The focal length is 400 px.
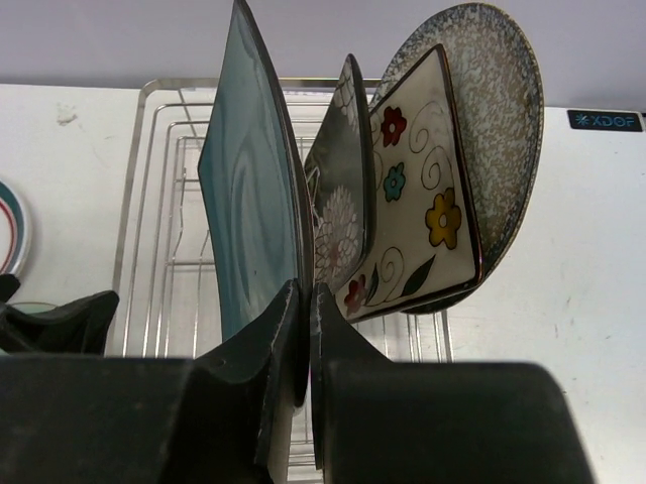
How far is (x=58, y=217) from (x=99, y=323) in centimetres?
29.2

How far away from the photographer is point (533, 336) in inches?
18.62

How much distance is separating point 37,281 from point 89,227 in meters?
0.086

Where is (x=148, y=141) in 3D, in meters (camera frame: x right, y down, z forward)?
(-0.237, -0.144, 0.534)

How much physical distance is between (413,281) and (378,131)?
172 millimetres

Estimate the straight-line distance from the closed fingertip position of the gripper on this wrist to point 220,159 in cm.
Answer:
11.6

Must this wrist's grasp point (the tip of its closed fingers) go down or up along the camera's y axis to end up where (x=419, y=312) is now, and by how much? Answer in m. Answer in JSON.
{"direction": "down", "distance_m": 0.039}

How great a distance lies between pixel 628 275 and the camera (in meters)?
0.502

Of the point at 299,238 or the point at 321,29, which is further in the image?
the point at 321,29

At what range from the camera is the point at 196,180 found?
0.517 metres

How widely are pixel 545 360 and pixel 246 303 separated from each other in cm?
40.4

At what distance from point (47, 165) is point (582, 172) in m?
0.729

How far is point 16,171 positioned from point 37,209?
6.5 cm

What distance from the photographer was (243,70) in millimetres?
180

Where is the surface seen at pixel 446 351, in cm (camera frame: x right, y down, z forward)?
(14.3, 12.0, 45.8)

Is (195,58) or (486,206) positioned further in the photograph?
(195,58)

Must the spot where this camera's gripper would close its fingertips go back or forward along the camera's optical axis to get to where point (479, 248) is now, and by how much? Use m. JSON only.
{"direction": "forward", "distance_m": 0.115}

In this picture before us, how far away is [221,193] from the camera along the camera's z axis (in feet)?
0.770

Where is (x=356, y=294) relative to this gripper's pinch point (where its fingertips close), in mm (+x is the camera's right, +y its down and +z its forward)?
(41, 32, 260)

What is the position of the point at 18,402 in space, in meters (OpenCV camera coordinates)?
(-0.025, 0.013, 0.032)

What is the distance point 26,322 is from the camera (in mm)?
209

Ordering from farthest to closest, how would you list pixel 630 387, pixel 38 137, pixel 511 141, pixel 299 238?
pixel 38 137 > pixel 630 387 > pixel 511 141 > pixel 299 238

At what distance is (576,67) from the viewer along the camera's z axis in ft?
1.711

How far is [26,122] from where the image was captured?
1.759ft

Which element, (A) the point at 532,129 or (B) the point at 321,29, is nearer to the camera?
(A) the point at 532,129

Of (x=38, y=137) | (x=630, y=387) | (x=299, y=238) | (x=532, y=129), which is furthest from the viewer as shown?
(x=38, y=137)

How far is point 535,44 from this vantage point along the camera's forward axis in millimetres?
489
